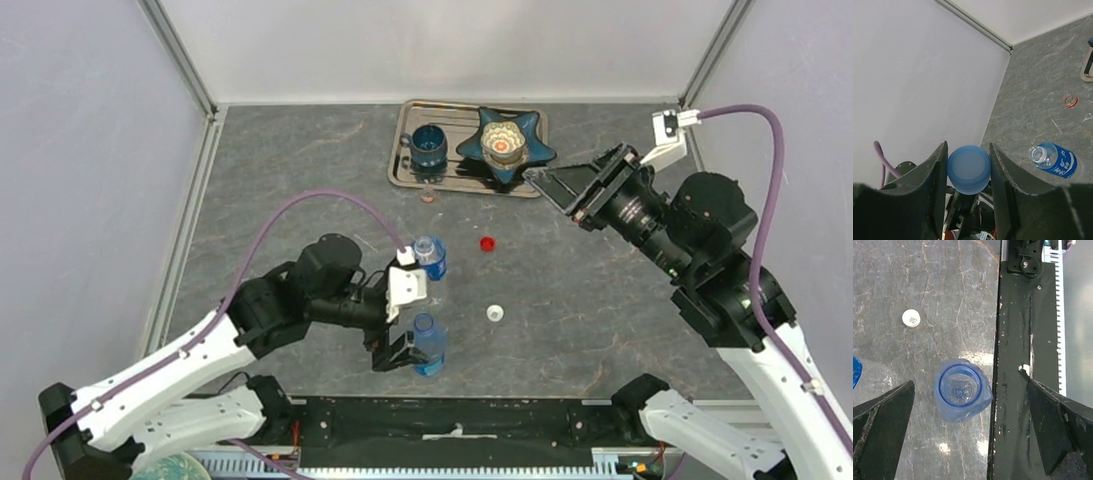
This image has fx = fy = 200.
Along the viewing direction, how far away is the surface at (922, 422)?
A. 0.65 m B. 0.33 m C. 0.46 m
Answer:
B. 0.33 m
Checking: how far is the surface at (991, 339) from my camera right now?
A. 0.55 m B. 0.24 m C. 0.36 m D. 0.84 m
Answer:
C. 0.36 m
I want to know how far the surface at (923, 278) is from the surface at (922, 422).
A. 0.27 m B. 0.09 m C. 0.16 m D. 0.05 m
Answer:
A. 0.27 m
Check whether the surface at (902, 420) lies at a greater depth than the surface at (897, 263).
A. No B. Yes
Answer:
A. No
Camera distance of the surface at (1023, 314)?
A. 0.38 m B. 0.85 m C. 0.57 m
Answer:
A. 0.38 m
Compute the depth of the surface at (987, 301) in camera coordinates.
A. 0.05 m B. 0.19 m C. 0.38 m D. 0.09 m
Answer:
C. 0.38 m
